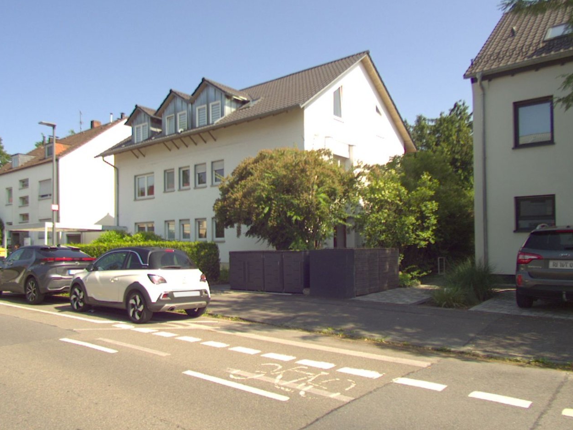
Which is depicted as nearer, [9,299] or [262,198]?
[9,299]

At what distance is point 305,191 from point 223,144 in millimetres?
10517

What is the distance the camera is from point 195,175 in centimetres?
2347

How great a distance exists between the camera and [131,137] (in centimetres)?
2673

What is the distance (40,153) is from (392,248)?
33.1m

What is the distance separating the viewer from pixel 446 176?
55.2 feet

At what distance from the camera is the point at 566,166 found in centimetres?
1395

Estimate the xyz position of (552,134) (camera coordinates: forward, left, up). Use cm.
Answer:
(1420, -767, 223)

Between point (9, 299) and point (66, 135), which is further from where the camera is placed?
point (66, 135)

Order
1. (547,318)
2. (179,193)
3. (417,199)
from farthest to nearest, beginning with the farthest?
(179,193) → (417,199) → (547,318)

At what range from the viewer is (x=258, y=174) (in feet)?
42.4

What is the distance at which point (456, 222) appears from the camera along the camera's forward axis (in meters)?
16.7

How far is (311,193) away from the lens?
12709mm

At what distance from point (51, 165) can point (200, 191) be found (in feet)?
52.8

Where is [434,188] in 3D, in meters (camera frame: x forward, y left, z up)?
(15.94, -4.90, 0.84)

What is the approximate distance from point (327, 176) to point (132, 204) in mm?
16970

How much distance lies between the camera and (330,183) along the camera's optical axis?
1373cm

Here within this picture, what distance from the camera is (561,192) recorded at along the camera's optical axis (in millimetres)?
13995

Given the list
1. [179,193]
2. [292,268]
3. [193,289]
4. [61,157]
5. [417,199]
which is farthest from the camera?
[61,157]

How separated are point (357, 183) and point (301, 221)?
2.52 meters

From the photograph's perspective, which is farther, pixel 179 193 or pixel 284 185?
pixel 179 193

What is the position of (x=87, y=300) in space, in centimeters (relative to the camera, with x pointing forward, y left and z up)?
(989, 451, -187)

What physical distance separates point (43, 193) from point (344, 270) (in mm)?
29715
